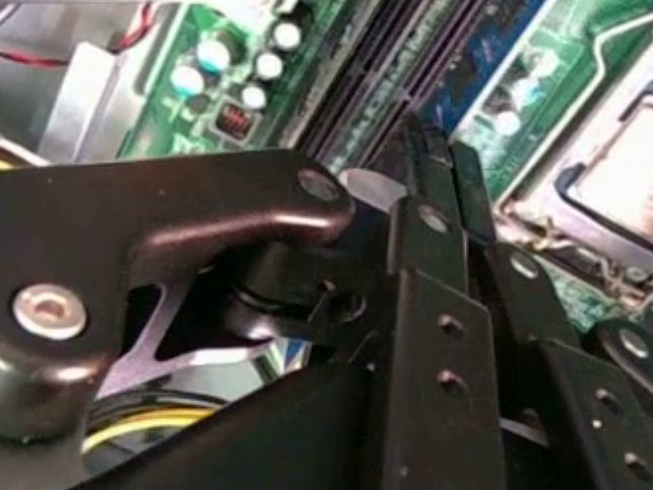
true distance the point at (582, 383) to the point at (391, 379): 0.028 meters.
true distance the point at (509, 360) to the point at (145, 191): 0.054 meters.
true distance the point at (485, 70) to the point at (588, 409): 0.107 meters.
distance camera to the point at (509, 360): 0.110 meters.
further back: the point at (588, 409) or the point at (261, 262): The point at (261, 262).
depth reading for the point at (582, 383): 0.096 meters.
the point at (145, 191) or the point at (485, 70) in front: The point at (145, 191).
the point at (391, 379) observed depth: 0.082 meters.
